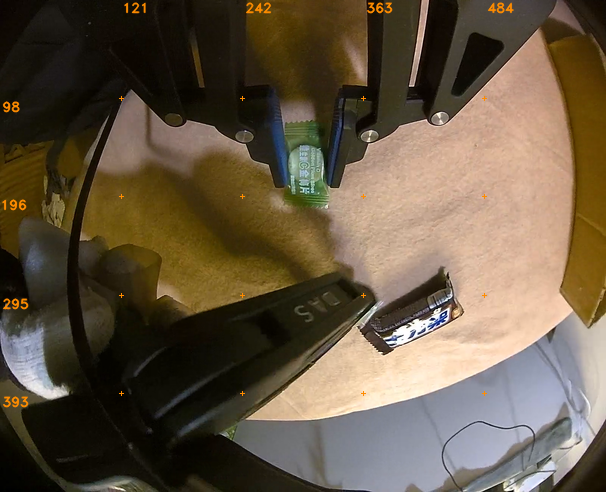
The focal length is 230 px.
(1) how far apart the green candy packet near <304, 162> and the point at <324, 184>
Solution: approximately 0.015m
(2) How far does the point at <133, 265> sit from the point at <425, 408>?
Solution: approximately 0.801m
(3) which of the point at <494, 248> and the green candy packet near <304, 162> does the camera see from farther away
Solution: the point at <494, 248>
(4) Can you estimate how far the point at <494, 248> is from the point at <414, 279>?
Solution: approximately 0.070m
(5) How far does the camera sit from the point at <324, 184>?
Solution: approximately 0.116m
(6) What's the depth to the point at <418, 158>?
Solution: approximately 0.117m
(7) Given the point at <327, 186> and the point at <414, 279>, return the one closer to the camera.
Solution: the point at <327, 186>
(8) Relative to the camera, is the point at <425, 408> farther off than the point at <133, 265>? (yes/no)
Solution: yes
